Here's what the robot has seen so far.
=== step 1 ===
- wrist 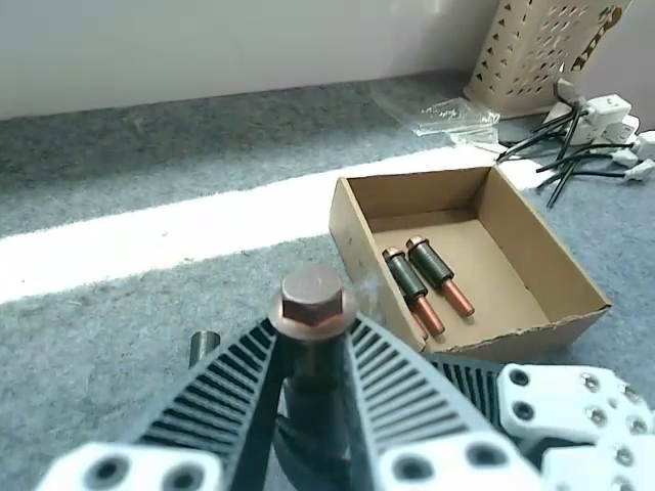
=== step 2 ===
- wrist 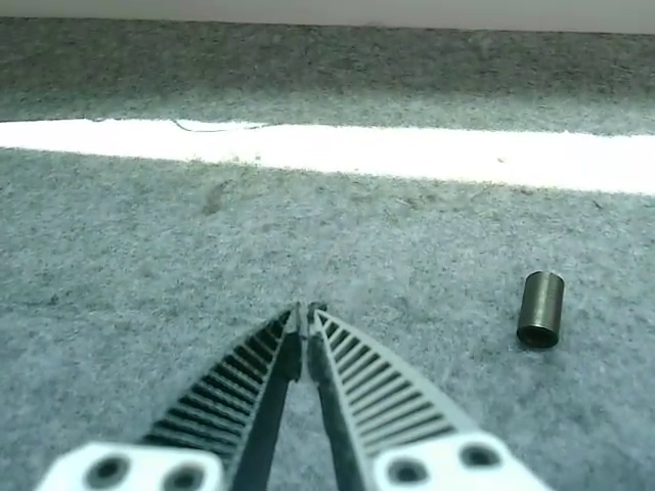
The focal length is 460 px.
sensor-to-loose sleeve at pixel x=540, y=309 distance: 215 mm.
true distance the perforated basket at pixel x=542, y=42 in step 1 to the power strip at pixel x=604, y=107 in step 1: 105 mm.
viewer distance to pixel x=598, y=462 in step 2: 188 mm.
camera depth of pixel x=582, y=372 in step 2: 212 mm.
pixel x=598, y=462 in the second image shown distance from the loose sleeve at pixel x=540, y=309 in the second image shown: 66 mm.
